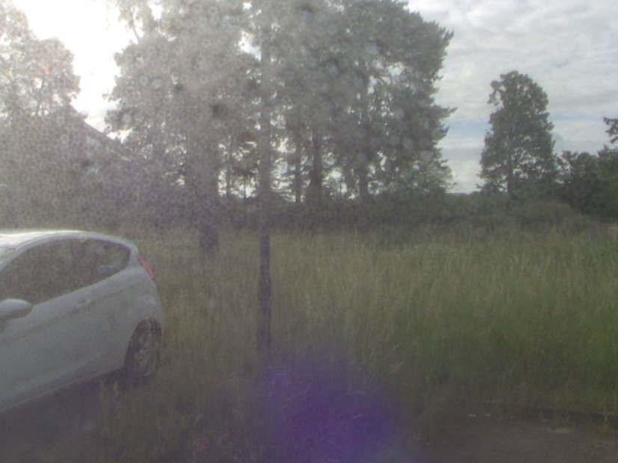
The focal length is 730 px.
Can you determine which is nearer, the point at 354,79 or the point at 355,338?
the point at 355,338

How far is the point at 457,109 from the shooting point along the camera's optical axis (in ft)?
156

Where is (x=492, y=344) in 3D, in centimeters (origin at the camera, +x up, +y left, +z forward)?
(-101, -167, 720)

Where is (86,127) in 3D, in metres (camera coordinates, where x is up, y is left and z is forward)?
(8.63, 19.03, 60.59)

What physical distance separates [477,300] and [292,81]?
46.8 m

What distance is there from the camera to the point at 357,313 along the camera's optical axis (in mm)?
5375

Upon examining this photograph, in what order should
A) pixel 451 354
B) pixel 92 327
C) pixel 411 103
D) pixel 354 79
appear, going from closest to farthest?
1. pixel 92 327
2. pixel 451 354
3. pixel 411 103
4. pixel 354 79

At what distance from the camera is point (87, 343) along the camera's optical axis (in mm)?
5809

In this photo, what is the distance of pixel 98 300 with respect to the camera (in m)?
5.98

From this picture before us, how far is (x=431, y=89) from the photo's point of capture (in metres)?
49.3

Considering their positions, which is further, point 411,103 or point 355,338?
point 411,103

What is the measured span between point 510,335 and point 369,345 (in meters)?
2.85

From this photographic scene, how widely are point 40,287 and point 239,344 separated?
6.63 feet

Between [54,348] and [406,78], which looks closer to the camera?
[54,348]

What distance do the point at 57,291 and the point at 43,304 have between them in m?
0.52

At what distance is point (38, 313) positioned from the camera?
5298mm

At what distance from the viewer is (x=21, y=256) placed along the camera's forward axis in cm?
533

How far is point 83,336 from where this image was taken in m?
5.78

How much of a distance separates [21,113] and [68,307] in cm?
6247

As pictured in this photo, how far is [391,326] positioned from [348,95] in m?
42.2

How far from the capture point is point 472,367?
23.4 ft

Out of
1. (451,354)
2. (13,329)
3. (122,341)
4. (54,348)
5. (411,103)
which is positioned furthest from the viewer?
(411,103)

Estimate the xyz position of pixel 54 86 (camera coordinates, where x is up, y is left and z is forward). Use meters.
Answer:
(12.26, 22.20, 61.32)
